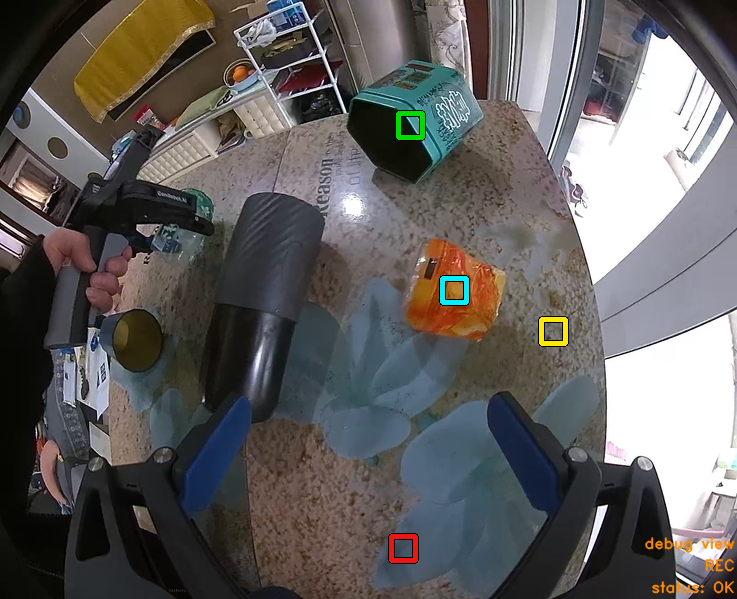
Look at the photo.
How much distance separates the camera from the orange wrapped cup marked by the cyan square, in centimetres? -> 16
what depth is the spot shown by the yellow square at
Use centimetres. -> 19
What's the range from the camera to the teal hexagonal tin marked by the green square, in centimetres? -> 18
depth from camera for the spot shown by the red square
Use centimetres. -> 17
